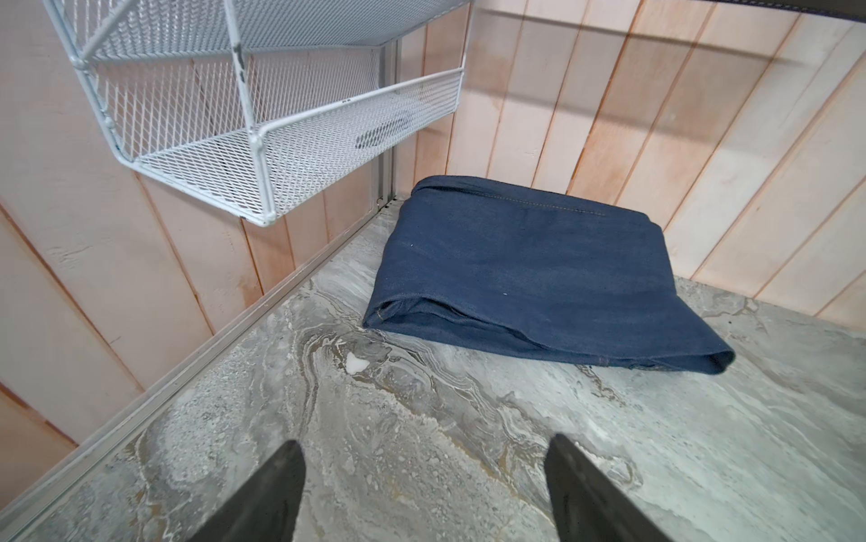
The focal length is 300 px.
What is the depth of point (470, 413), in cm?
23.8
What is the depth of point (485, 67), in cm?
39.0
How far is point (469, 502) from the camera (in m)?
0.194
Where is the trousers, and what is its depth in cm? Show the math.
Location: (530, 281)
Endpoints: (385, 245), (687, 305)
Span in pixels = √((687 − 385)² + (305 − 245)²) = 308 px
True span ≈ 30.5 cm
Distance = focal length × true span ÷ span in pixels = 300 × 30.5 ÷ 308 = 29.7 cm
